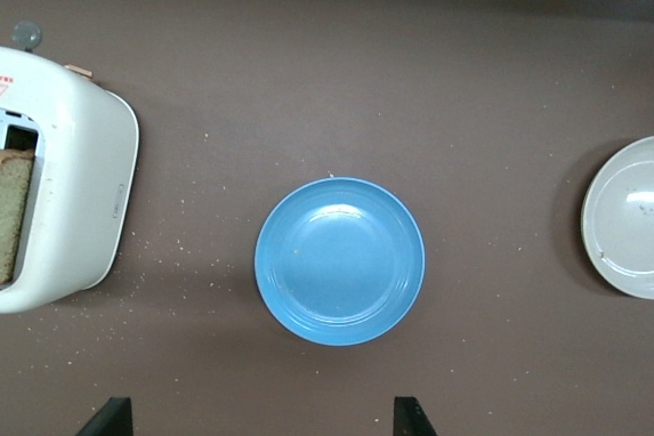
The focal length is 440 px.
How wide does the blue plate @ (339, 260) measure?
Roughly 7.8 in.
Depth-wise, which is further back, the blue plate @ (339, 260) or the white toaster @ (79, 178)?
The blue plate is farther.
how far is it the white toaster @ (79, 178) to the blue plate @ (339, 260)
It's about 11.7 in.
